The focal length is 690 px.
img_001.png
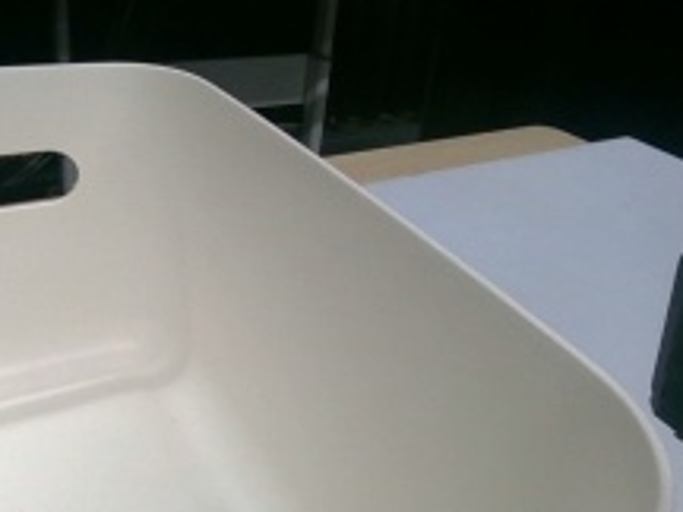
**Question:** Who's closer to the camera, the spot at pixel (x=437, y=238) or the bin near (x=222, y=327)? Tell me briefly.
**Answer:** Closer: the bin near (x=222, y=327)

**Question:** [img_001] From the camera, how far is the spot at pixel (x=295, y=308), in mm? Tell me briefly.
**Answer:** 249 mm or so.

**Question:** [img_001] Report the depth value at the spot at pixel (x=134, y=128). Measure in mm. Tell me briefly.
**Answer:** About 296 mm from the camera.

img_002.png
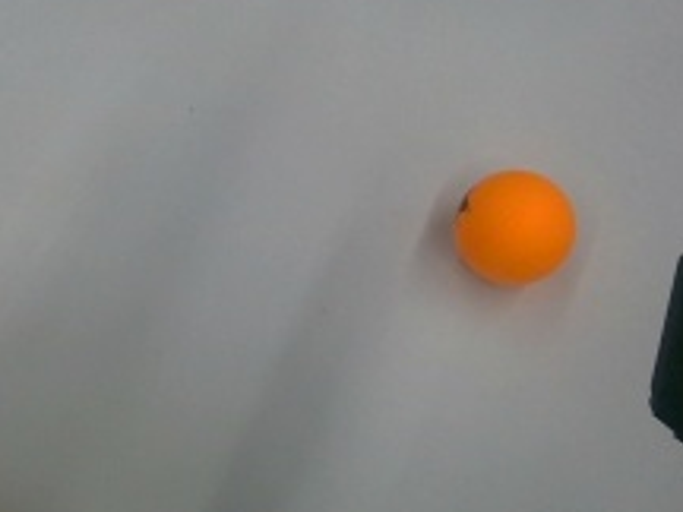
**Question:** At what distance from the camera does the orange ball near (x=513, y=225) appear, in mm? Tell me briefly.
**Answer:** Depth: 235 mm.

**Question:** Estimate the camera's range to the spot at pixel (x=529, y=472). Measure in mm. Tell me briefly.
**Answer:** The spot at pixel (x=529, y=472) sits about 246 mm away.

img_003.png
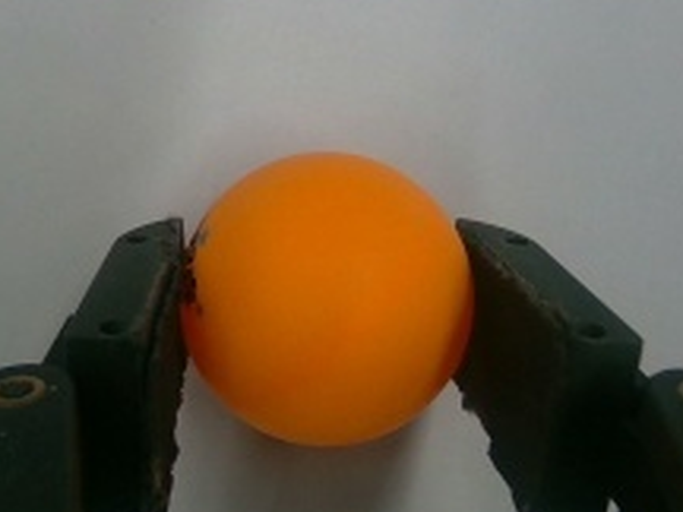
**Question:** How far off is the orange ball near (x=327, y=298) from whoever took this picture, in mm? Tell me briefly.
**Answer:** It's 71 mm away.

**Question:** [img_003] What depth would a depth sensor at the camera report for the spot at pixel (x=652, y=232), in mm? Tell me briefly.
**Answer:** 127 mm or so.

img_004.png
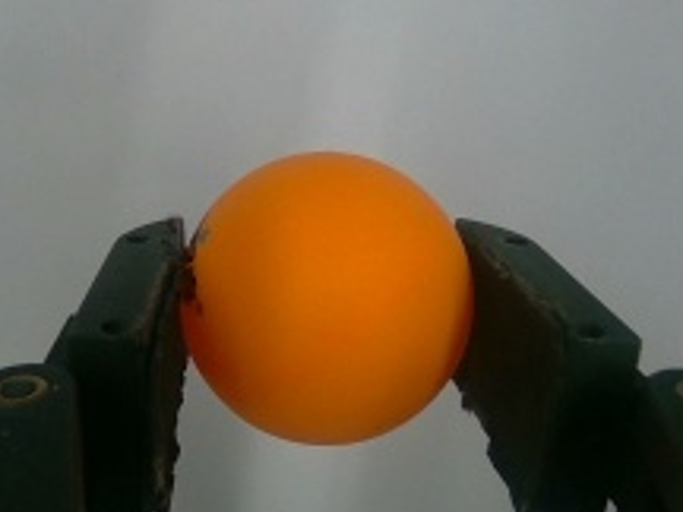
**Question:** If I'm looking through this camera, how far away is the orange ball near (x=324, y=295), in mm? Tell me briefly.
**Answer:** Roughly 72 mm.

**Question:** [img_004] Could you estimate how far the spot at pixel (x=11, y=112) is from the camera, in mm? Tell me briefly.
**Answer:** About 193 mm from the camera.

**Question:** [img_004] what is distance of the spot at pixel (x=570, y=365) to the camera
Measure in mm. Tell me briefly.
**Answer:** Looks like 66 mm.

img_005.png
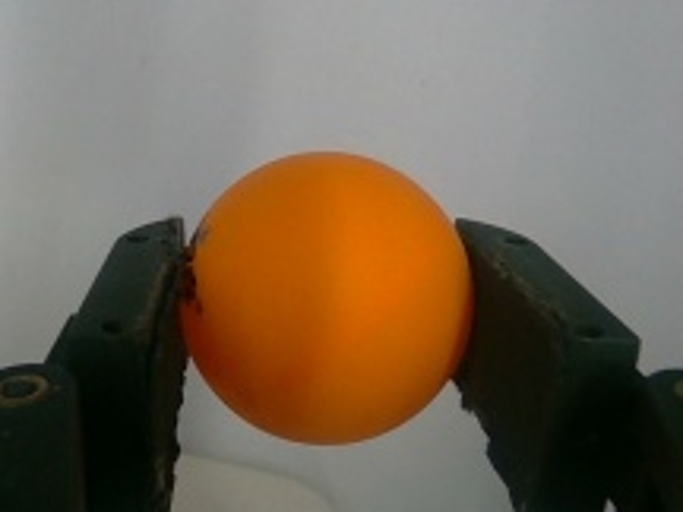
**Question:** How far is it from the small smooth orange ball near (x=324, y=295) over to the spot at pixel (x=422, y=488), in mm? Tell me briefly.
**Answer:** They're about 262 mm apart.

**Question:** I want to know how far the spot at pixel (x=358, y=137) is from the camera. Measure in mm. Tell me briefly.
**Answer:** Looks like 305 mm.

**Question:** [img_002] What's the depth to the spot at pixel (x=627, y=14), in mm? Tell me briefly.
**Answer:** 304 mm or so.

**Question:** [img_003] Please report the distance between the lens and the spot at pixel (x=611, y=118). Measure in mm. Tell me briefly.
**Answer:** Somewhere near 127 mm.

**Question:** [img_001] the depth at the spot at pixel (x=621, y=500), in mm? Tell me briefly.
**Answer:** Somewhere near 134 mm.

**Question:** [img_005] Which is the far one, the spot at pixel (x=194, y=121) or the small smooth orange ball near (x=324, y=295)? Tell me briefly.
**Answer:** That's the spot at pixel (x=194, y=121).

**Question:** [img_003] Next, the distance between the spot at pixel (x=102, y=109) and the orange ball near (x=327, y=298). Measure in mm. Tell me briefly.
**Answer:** I'd say 68 mm.

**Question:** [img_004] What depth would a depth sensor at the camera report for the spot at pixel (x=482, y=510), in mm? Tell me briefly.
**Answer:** The camera is 207 mm from the spot at pixel (x=482, y=510).

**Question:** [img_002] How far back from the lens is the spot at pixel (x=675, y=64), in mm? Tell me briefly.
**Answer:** Estimated at 295 mm.

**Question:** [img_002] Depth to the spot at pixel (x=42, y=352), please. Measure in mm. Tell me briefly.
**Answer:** Roughly 257 mm.

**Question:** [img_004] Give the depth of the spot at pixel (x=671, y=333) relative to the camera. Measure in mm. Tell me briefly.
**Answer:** Maybe 205 mm.

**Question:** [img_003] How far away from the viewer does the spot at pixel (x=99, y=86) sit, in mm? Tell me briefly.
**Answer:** I'd estimate 116 mm.

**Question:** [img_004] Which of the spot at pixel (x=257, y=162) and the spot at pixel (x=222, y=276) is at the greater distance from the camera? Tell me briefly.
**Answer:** The spot at pixel (x=257, y=162) is farther.

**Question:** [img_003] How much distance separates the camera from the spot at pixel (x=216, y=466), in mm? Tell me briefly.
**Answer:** 117 mm from the camera.

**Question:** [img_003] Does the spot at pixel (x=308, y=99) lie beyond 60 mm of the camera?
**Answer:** Yes.

